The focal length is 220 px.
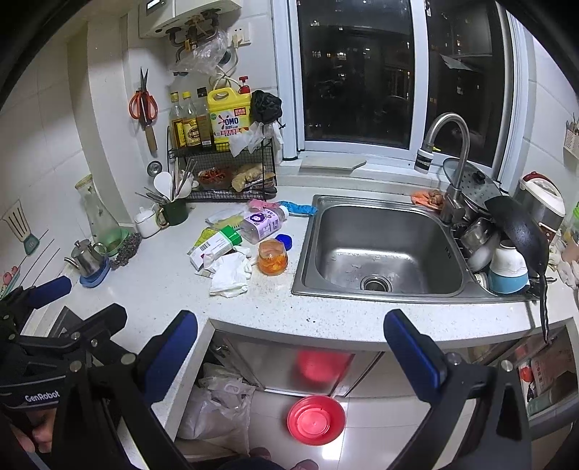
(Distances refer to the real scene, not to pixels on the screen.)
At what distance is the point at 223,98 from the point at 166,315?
600mm

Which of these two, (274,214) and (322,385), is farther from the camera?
(322,385)

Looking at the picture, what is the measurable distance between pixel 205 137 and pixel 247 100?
0.629 ft

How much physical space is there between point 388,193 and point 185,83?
81.2 centimetres

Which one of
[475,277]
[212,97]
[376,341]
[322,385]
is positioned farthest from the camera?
[322,385]

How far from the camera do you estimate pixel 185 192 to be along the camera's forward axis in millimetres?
568

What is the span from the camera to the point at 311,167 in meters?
0.721

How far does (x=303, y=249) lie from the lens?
1.671 feet

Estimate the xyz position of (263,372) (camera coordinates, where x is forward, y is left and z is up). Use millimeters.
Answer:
(629, 89, -404)

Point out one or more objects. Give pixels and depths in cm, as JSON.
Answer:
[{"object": "red plastic bin", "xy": [316, 419], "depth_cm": 72.8}]

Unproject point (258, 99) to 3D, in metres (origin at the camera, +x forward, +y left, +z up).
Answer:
(0.529, 0.095, 0.424)

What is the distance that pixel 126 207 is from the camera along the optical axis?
1.801 feet

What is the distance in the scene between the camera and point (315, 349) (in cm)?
39.0

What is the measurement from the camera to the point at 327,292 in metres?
0.412

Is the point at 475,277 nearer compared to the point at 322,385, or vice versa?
the point at 475,277

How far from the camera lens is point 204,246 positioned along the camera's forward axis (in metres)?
0.489

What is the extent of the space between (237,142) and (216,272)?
1.238ft

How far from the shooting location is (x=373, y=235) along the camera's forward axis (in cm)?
71.6
